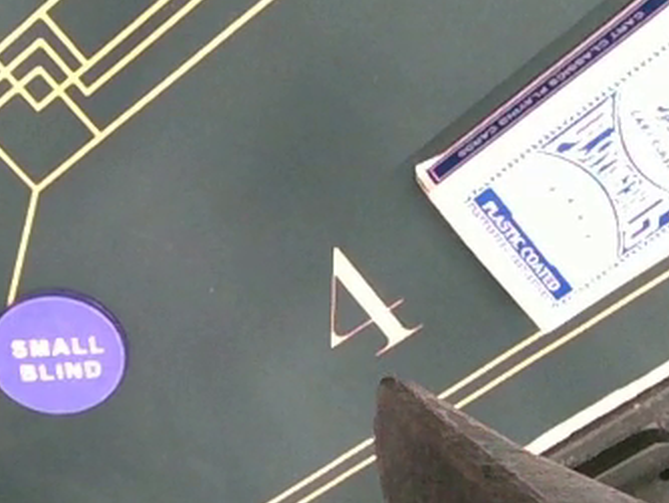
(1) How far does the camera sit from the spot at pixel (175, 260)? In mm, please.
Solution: Approximately 282 mm
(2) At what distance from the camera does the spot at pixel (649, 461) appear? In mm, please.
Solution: Approximately 342 mm
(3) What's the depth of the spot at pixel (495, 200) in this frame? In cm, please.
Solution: Approximately 27.1 cm
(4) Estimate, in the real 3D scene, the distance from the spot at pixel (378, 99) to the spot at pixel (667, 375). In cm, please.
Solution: Approximately 15.3 cm
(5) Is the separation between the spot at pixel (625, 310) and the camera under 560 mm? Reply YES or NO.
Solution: YES
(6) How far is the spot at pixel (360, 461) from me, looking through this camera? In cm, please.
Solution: Approximately 33.1 cm
